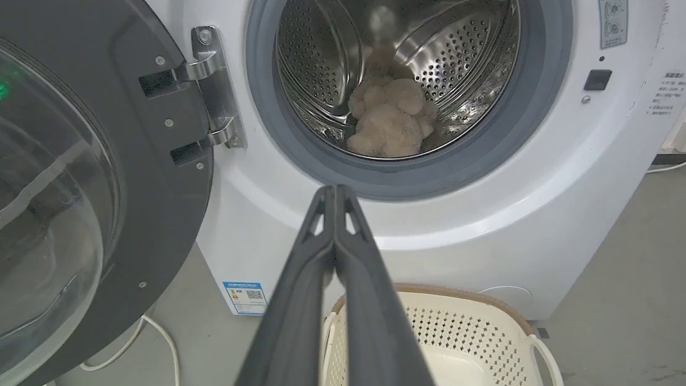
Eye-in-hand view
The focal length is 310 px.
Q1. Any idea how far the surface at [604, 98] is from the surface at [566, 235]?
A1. 7.7 inches

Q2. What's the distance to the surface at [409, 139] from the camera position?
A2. 23.7 inches

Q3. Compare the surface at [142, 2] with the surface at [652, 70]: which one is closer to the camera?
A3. the surface at [142, 2]

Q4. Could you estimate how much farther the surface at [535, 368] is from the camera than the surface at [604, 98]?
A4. 3.7 inches

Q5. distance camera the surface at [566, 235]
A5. 16.7 inches

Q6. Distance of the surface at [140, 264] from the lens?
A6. 13.1 inches

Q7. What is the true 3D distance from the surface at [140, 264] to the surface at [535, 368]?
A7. 20.2 inches

